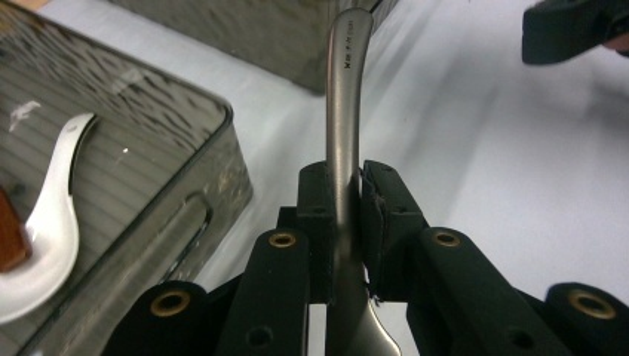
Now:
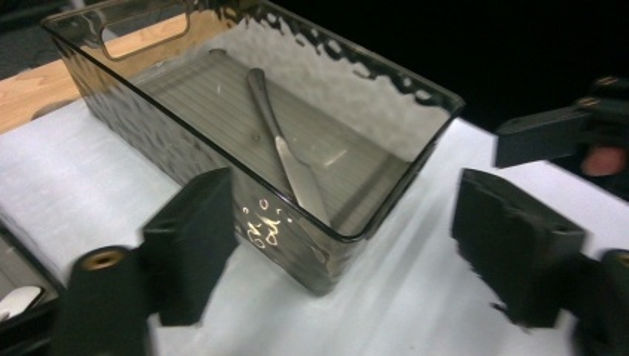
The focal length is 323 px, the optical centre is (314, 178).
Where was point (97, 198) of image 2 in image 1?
hidden
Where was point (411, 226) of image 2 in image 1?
[397, 39]
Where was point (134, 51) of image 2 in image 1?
out of view
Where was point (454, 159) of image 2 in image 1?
out of view
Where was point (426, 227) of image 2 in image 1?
[411, 39]
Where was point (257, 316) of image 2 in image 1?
[271, 116]
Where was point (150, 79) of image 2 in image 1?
out of view
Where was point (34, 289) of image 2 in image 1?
[90, 115]
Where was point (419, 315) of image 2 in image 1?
[408, 100]
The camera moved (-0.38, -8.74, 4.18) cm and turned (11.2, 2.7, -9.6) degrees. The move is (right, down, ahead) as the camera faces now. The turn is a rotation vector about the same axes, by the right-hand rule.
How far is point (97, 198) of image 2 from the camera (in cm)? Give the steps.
Same point in image 1: hidden, so can't triangulate
Estimated depth ≈ 22.5 cm
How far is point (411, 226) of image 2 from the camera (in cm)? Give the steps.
Same point in image 1: (397, 39)
Lens distortion: small
Corrected for the turn = (397, 39) rotated by (-11.2, -2.7, 9.6) degrees = (392, 123)
Shift in y = 123 − 226 = -103 px
Pixels from centre = 123 − 178 = -55 px
Depth = (focal length × move down − pixels from centre × move ahead) ÷ shift = (323 × (-8.74) − (-55) × 4.18) ÷ (-103) = (-2823.02 − (-229.9)) ÷ (-103) = -2593.12 ÷ (-103) = 25.2 cm
